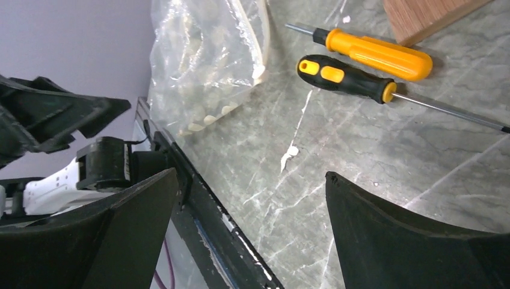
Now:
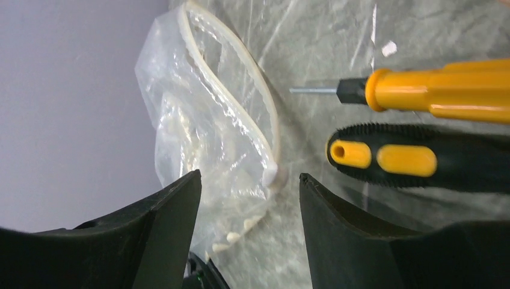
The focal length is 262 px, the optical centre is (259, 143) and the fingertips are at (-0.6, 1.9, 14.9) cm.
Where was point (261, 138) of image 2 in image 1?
[258, 50]
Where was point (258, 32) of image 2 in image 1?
out of view
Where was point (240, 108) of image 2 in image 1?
[249, 25]
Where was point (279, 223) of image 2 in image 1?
[248, 113]
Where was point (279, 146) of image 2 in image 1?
[266, 58]
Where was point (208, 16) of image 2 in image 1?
out of view
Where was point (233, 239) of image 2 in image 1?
[209, 121]
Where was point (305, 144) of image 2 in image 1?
[282, 63]
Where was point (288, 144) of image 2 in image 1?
[271, 60]
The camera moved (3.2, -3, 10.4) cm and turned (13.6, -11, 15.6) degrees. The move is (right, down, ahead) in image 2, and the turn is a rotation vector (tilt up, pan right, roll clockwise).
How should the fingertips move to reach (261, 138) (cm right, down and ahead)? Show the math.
Match in image 1: (258, 50)
Lens distortion: small
Without the rotation = (258, 50) rotated by (-13.6, 11, -15.6) degrees = (291, 111)
Shift in x = 291 - 261 = 30 px
Pixels from centre = 291 - 259 = 32 px
Depth = (focal length * move right - pixels from centre * move ahead) / shift = (262 * 3.2 - 32 * 10.4) / 30 = (838.4 - 332.8) / 30 = 505.6 / 30 = 16.9 cm
Right of the camera = (x - centre x) * depth / focal length = (261 - 259) * 16.9 / 262 = 0.1 cm
Down from the camera = (y - centre y) * depth / focal length = (138 - 143) * 16.9 / 262 = -0.3 cm
From the fingertips = (right, down, depth) - fingertips = (0.1, -0.3, 16.9) - (-0.6, 1.9, 14.9) = (0.7, -2.2, 2.0) cm
Between the fingers? no
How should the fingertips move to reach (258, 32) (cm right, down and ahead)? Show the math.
Match in image 1: out of view, so can't triangulate
Estimated depth ≈ 22.0 cm
Right of the camera = (x - centre x) * depth / focal length = (258 - 259) * 22.0 / 262 = -0.1 cm
Down from the camera = (y - centre y) * depth / focal length = (32 - 143) * 22.0 / 262 = -9.3 cm
From the fingertips = (right, down, depth) - fingertips = (-0.1, -9.3, 22.0) - (-0.6, 1.9, 14.9) = (0.5, -11.2, 7.1) cm
Between the fingers? no
